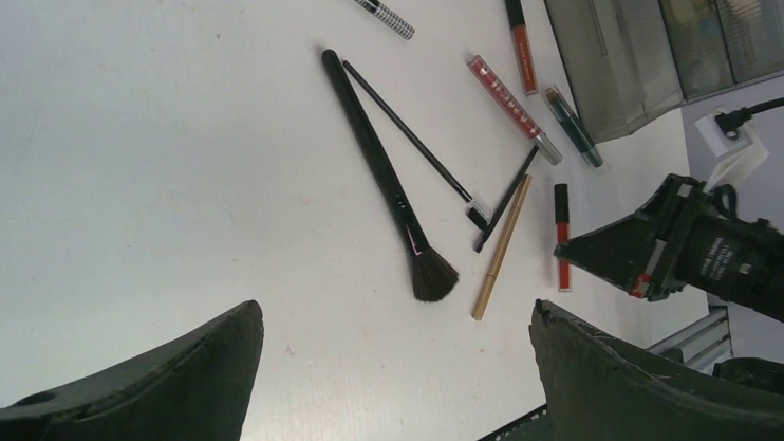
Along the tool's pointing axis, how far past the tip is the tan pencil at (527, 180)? 9.7 in
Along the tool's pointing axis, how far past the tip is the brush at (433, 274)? 4.8 in
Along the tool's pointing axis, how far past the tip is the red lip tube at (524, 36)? 14.1 in
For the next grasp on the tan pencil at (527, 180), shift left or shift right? right
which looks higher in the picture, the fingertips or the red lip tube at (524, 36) the red lip tube at (524, 36)
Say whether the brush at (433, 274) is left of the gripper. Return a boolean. false
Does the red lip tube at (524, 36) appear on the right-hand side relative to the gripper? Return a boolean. true
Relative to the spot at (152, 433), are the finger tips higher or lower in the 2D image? higher
